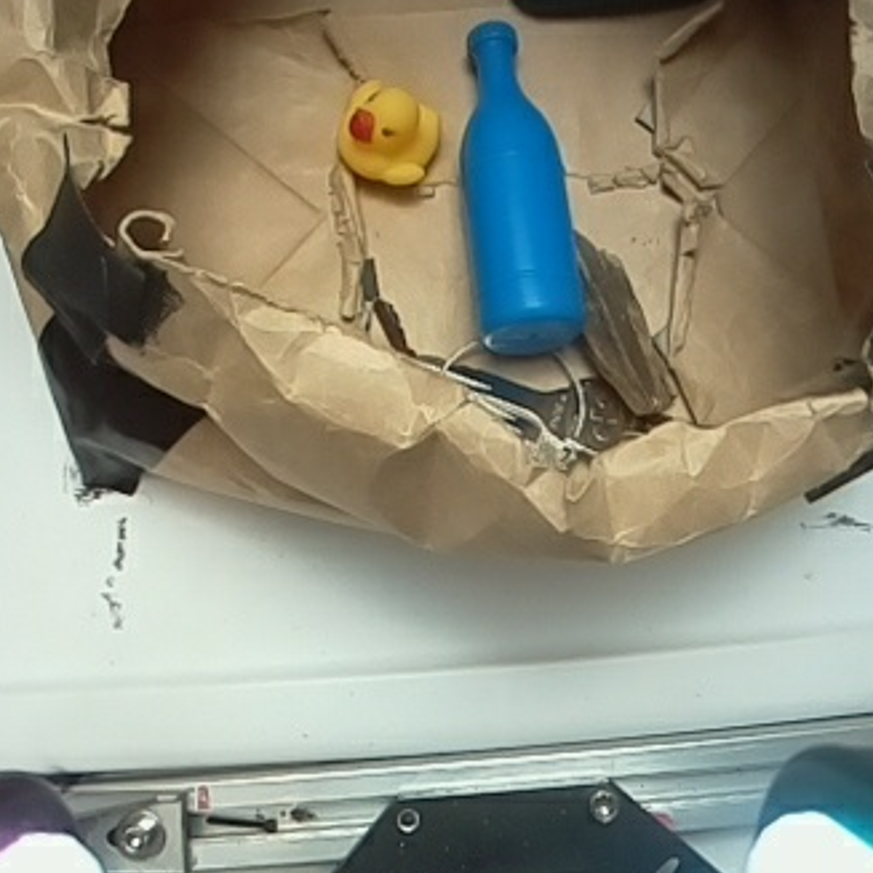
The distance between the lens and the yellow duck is 12.0 inches.
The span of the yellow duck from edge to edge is 1.4 inches.
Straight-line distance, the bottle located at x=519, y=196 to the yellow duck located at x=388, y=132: 2.1 inches.
